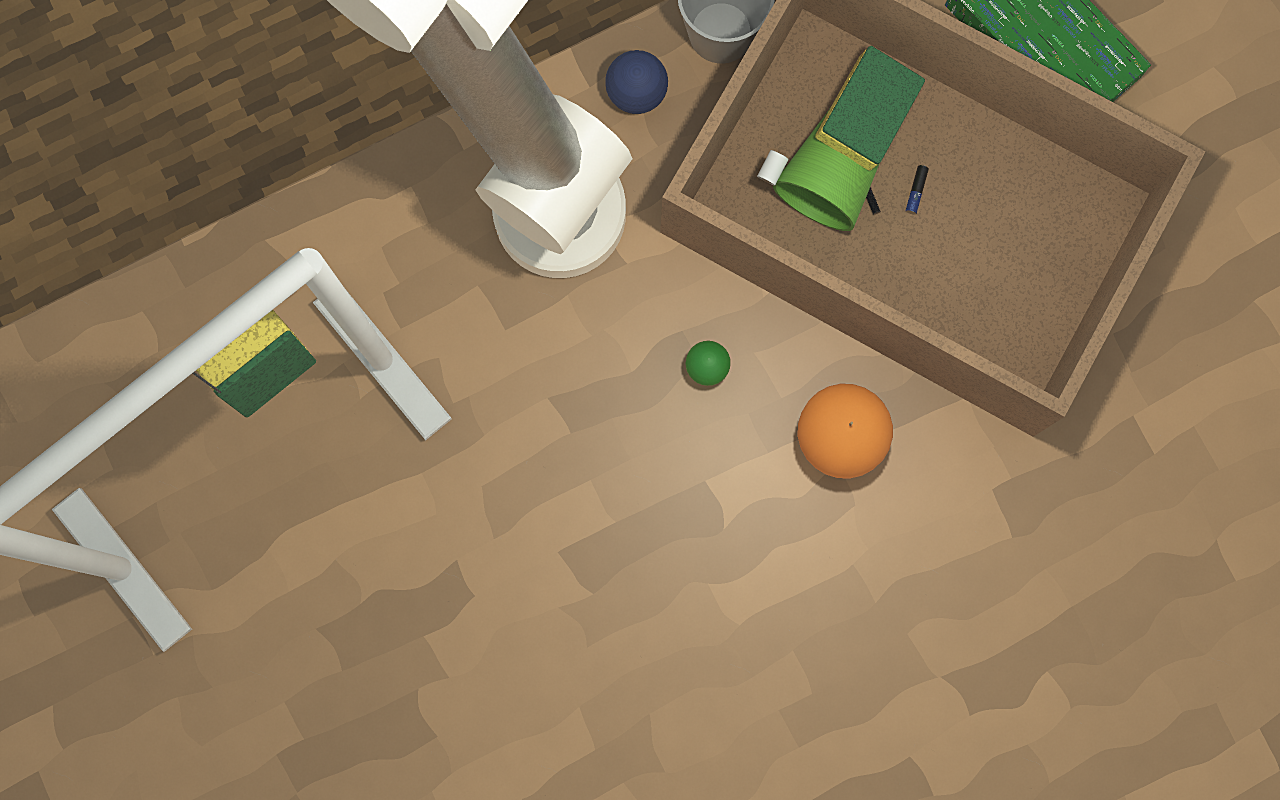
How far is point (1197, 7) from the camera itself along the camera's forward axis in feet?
5.54

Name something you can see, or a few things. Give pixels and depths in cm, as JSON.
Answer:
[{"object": "sponge", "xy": [870, 108], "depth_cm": 156.3}, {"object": "cup", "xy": [723, 25], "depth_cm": 167.8}]

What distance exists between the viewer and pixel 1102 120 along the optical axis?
1564mm

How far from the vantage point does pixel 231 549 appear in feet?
5.26

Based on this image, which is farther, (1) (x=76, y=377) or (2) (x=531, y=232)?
(1) (x=76, y=377)

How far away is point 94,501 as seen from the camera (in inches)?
63.41

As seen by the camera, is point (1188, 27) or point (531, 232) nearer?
point (531, 232)

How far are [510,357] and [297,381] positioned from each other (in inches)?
7.52

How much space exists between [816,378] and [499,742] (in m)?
0.42

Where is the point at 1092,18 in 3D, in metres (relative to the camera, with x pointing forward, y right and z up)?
(1.646, 0.408, 0.344)

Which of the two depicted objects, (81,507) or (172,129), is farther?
(172,129)

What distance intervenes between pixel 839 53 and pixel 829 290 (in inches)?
10.71

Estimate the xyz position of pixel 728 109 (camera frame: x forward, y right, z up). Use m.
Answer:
(1.547, 0.075, 0.246)

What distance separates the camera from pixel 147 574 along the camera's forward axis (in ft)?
5.22

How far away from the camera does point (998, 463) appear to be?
5.312 feet

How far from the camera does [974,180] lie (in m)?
1.66

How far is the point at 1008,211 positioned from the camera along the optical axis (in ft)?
5.42

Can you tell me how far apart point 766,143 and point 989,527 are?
40.0cm
